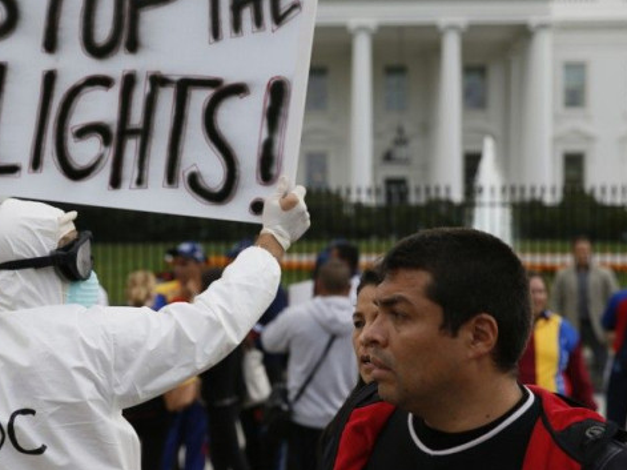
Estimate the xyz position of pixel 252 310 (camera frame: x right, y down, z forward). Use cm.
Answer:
(-15, 19, 313)

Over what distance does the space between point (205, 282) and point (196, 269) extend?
0.10 m

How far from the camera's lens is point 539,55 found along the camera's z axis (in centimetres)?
5627

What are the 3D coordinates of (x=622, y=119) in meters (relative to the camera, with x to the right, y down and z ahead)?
(14.95, -5.60, 60.84)

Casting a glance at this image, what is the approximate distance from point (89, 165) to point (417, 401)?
1.56 meters

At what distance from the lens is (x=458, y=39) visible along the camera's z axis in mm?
56466

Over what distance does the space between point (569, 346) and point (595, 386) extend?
7.01 metres

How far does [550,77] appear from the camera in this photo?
5980 centimetres

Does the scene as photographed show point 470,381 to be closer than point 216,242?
Yes

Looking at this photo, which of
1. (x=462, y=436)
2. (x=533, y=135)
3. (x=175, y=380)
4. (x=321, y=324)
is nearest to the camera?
(x=462, y=436)

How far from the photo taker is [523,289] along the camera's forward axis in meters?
2.26

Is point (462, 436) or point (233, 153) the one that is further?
point (233, 153)

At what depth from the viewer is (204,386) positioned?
289 inches

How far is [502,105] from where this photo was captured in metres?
61.2

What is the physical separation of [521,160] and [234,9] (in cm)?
5580

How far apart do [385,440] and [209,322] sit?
811 millimetres

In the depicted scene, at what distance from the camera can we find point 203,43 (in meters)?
3.52

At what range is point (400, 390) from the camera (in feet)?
7.28

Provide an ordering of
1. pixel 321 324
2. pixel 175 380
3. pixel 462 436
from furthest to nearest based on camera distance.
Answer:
pixel 321 324, pixel 175 380, pixel 462 436

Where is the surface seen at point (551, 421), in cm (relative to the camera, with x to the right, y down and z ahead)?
(40, 31, 211)

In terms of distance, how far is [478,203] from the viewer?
1543 centimetres

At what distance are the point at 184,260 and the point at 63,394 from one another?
16.3 feet
